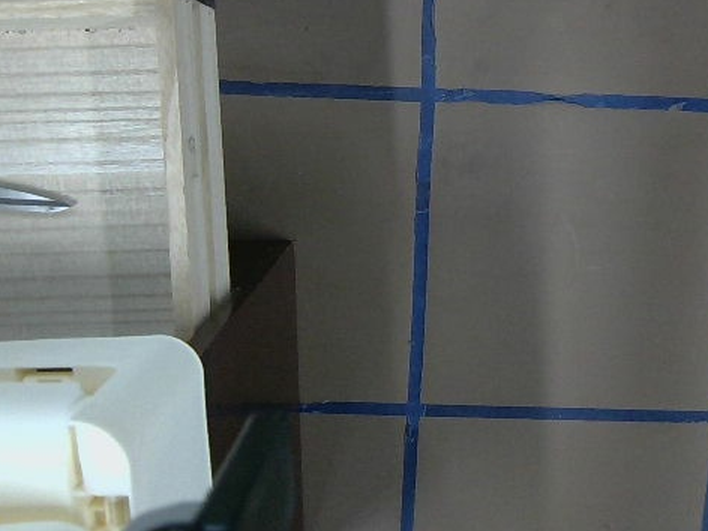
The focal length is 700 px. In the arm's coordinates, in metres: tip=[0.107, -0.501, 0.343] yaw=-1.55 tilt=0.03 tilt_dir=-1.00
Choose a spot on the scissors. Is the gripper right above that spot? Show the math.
Scissors: at (20, 198)
Spot straight below the gripper: (451, 206)
Error right in the picture ≈ -0.239 m
Error up in the picture ≈ 0.028 m
Picture right, in the arm's axes = (cos(yaw), sin(yaw)) = (cos(-1.55), sin(-1.55)) = (0.021, -1.000)
Picture up, in the arm's axes = (-sin(yaw), cos(yaw)) = (1.000, 0.021)
Move = error right · picture right + error up · picture up = -0.239 · (0.021, -1.000) + 0.028 · (1.000, 0.021) = (0.023, 0.240) m
Target = tip + move = (0.107, -0.501) + (0.023, 0.240) = (0.130, -0.261) m
Length of the move = √(0.023² + 0.240²) = 0.241 m
Lined up (within 0.02 m)? 0.241 ≥ 0.02, so no
